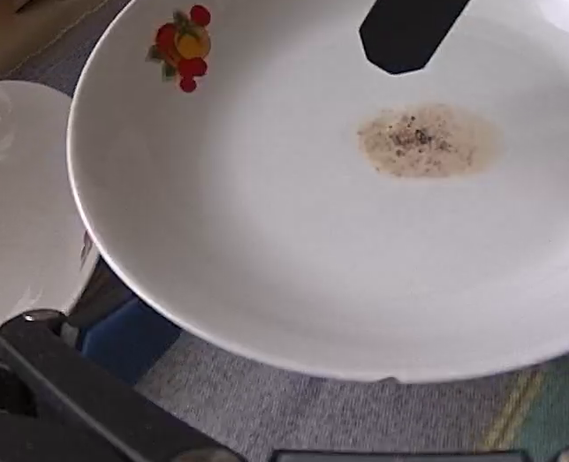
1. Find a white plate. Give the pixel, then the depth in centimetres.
(407, 212), 16.4 cm
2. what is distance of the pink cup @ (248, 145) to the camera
I'd need a view that shows the pink cup, and this one doesn't.
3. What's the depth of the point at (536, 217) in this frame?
~15.5 cm
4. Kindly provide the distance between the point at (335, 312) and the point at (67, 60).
~27.6 cm
